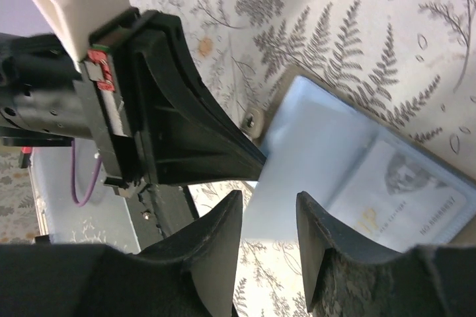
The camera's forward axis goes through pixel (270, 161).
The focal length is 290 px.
Q: the fingertips are the origin. camera axes are x right, y down, z forward. where is the thin pale card, in millimetres?
A: 73, 6, 14
